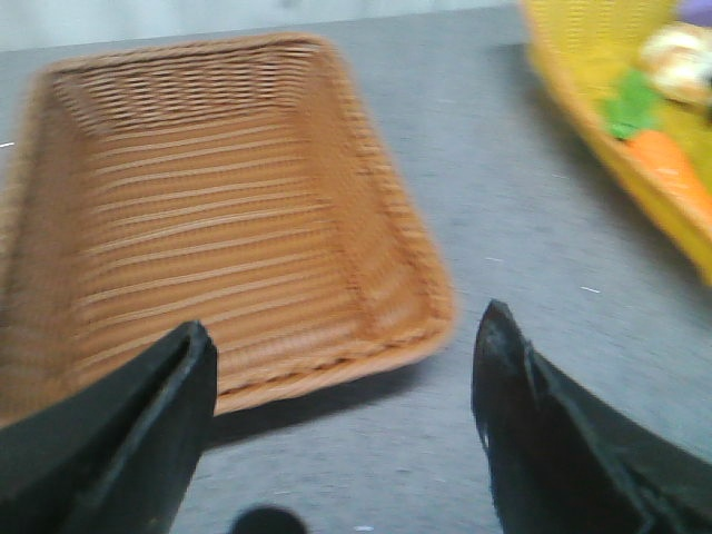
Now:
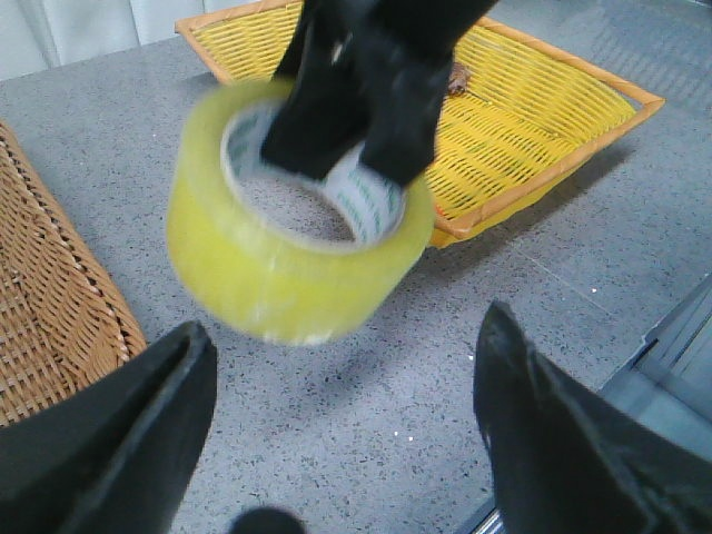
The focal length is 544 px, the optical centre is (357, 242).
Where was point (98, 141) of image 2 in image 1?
[393, 95]
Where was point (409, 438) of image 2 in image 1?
hidden
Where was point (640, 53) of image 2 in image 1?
out of view
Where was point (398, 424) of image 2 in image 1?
hidden
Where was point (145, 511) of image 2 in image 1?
on the gripper
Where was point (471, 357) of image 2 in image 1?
out of view
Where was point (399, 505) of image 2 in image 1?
out of view
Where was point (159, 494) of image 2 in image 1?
on the gripper
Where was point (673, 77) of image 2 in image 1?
out of view
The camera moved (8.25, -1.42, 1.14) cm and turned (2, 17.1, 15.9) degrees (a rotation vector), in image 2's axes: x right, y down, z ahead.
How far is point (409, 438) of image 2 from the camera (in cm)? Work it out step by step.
Same point in image 1: hidden, so can't triangulate
Depth by eye ≈ 31.8 cm
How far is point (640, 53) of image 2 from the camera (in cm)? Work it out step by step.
Same point in image 1: out of view, so can't triangulate
Depth by eye ≈ 71.3 cm
